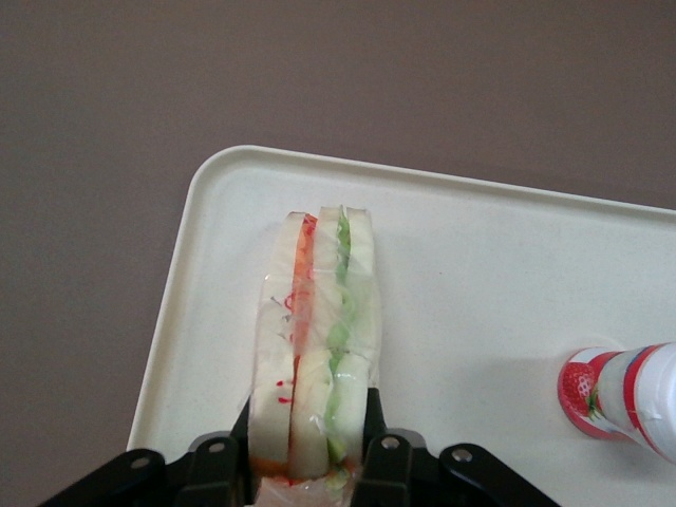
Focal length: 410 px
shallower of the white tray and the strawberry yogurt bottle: strawberry yogurt bottle
